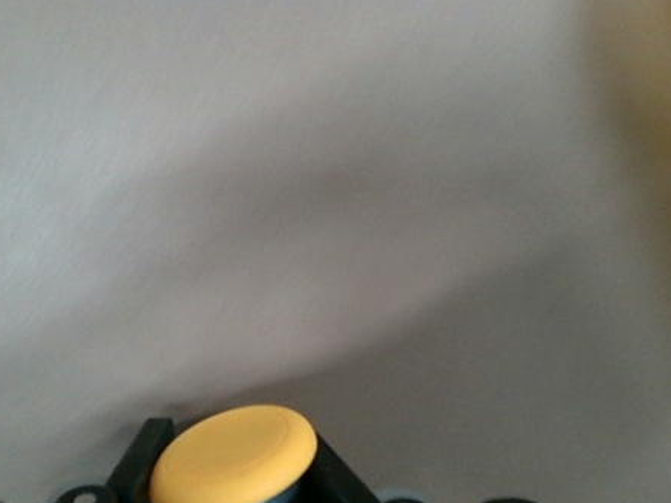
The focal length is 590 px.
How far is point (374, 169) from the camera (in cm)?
16.2
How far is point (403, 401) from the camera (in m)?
0.169
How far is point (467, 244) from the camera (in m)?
0.165
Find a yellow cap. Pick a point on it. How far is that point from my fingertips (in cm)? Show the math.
Where the fingertips would meet: pixel (240, 456), depth ≈ 16.4 cm
Yellow cap: pixel (234, 461), depth ≈ 12.6 cm
Forward = object depth − fingertip depth = 12.6 − 16.4 = -3.8 cm
Right of the fingertips ≈ 0.1 cm
Down from the fingertips ≈ -1.3 cm
Distance = √(forward² + right² + down²) = √((-3.8)² + 0.1² + (-1.3)²) = 4.0 cm
